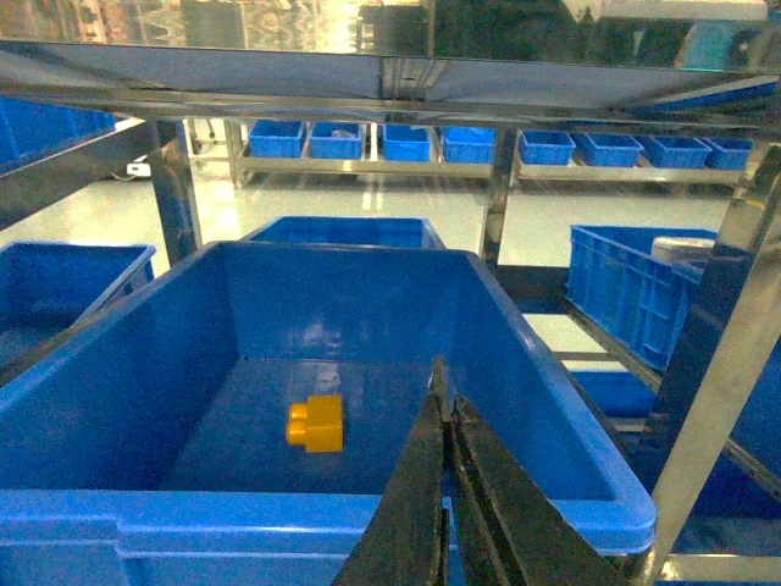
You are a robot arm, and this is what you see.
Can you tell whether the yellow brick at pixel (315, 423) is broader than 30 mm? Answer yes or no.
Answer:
Yes
